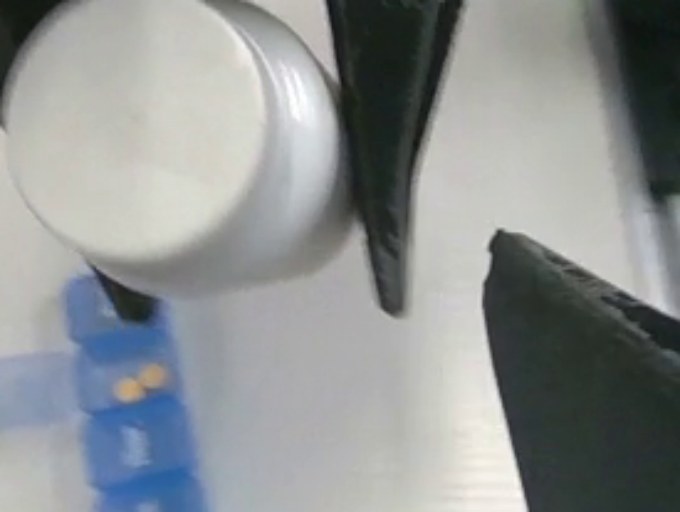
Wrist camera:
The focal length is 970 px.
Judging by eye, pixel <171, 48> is 5.3 in from the camera.
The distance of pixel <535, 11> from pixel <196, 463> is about 9.9 in.
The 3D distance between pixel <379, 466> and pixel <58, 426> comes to 5.0 in.
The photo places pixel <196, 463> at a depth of 14.0 in.
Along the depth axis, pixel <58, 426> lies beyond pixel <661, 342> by 11.0 in.
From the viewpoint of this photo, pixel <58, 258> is 16.2 in away.
